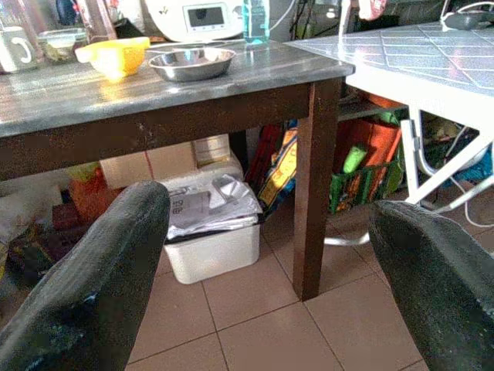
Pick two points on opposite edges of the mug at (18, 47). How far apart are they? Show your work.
Physical size ≈ 9.4 cm
Edge pixels: (18, 26), (18, 70)
Size in pixels = 70 - 26 = 44 px
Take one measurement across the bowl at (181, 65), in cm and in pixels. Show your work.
Physical size ≈ 13.0 cm
Edge pixels: (154, 68), (231, 61)
Size in pixels = sqrt((231 - 154)^2 + (68 - 61)^2) = 77 px
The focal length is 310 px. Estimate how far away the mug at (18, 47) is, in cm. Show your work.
Distance from the camera = focal length * physical size / size in pixels = 310 * 9.4 / 44 = 66.2 cm
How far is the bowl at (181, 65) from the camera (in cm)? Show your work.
Distance from the camera = focal length * physical size / size in pixels = 310 * 13.0 / 77 = 52.3 cm
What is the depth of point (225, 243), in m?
0.98
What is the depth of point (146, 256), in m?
0.08
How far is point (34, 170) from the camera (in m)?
0.48
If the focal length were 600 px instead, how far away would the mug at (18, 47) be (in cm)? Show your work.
Distance from the camera = focal length * physical size / size in pixels = 600 * 9.4 / 44 = 128.2 cm
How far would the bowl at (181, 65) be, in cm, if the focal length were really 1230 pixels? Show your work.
Distance from the camera = focal length * physical size / size in pixels = 1230 * 13.0 / 77 = 207.7 cm
